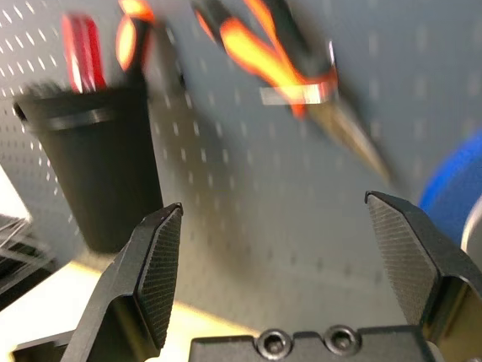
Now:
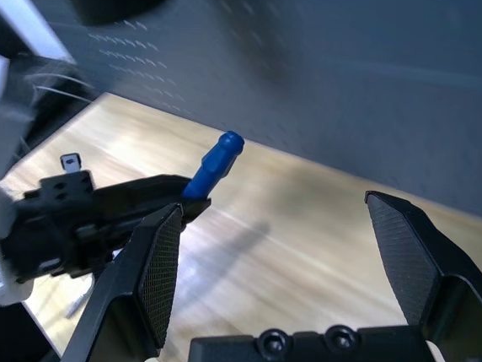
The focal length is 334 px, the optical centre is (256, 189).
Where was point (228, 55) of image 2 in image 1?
[193, 247]
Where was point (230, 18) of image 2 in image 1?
[197, 224]
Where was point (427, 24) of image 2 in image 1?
[353, 250]
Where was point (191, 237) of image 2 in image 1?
out of view
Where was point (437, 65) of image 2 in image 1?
[365, 277]
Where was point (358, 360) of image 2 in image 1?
on the gripper
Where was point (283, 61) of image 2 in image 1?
[242, 258]
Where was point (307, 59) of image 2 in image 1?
[263, 260]
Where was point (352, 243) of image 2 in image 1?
out of view
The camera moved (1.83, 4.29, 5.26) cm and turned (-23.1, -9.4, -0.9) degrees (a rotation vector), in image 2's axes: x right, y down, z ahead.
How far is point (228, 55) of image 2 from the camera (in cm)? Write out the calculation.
Same point in image 1: (193, 247)
Lens distortion: small
Corrected for the turn = (193, 247) rotated by (23.1, 9.4, 0.9) degrees = (249, 110)
Shift in y = 110 - 55 = 55 px
Pixels from centre = 110 - 189 = -79 px
Depth = (focal length * move down - pixels from centre * move ahead) / shift = (334 * 4.29 - (-79) * 5.26) / 55 = (1432.86 - (-415.54)) / 55 = 1848.4 / 55 = 33.6 cm
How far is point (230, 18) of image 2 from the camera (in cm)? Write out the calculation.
Same point in image 1: (197, 224)
Lens distortion: small
Corrected for the turn = (197, 224) rotated by (23.1, 9.4, 0.9) degrees = (252, 86)
Shift in y = 86 - 18 = 68 px
Pixels from centre = 86 - 189 = -103 px
Depth = (focal length * move down - pixels from centre * move ahead) / shift = (334 * 4.29 - (-103) * 5.26) / 68 = (1432.86 - (-541.78)) / 68 = 1974.64 / 68 = 29.0 cm
